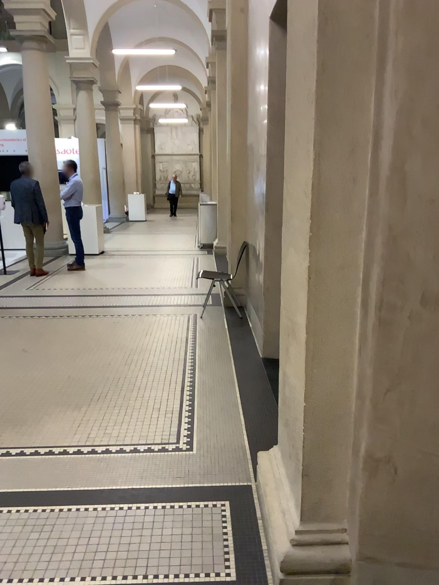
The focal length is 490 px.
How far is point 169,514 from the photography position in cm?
226

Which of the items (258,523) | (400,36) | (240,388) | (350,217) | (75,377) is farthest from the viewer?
(75,377)

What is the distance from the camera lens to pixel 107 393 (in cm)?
353

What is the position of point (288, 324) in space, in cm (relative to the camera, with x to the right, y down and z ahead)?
(27, 13, 192)

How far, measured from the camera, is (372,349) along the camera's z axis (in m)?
1.54

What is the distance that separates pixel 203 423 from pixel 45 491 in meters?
1.02

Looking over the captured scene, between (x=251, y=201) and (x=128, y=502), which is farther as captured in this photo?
(x=251, y=201)

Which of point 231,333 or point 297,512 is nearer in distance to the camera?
point 297,512

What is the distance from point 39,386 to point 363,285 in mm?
2876

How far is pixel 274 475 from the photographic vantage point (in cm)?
215

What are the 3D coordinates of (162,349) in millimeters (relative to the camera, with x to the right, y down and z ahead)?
(-520, 527, 4363)

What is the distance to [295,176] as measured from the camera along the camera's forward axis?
1795 millimetres

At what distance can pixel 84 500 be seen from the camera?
2357 millimetres

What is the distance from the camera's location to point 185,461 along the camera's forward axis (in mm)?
2656

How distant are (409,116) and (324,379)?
87 centimetres

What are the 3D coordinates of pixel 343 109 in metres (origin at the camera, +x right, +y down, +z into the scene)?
(0.37, -0.55, 1.49)

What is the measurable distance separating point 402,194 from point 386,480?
3.07 feet

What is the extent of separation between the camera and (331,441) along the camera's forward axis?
5.71ft

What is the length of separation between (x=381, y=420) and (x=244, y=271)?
330 centimetres

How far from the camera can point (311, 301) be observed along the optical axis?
160 cm

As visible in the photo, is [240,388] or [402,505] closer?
[402,505]

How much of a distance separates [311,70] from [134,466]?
2108 mm

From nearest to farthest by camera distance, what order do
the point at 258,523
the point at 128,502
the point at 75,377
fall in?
1. the point at 258,523
2. the point at 128,502
3. the point at 75,377
